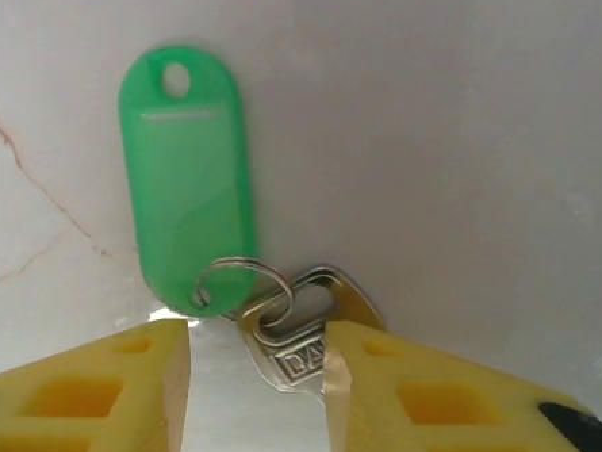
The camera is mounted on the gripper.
- Which of the bright green oval tag @ 186,187 or the silver key @ 296,347 survives longer if the picture is cropped upward from its bottom?
= the bright green oval tag
- Someone named the side of the silver key @ 296,347 that the bright green oval tag @ 186,187 is on and got it wrong. Which side did they name, right or left?
= right
- Cutting a strip off one side of this photo to lose the bright green oval tag @ 186,187 but keep the silver key @ 296,347, which side should I cut, right or left?
= left
- Taking image rows numbered from the bottom, is the row of the silver key @ 296,347 minus the row of the bright green oval tag @ 186,187 negative or positive?
= negative
